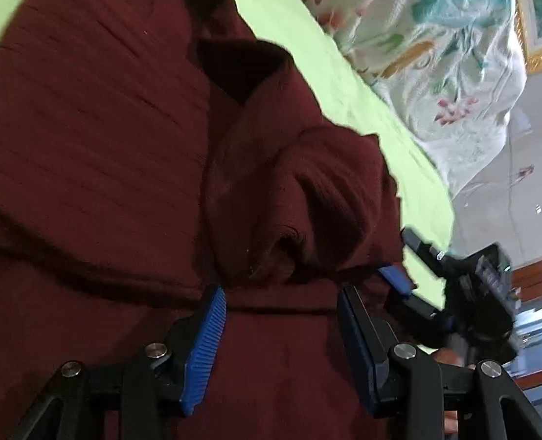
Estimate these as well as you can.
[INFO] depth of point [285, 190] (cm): 15.5
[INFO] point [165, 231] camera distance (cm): 14.2
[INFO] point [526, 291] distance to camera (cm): 143.6
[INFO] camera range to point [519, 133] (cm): 103.4
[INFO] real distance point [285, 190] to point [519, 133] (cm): 151.1
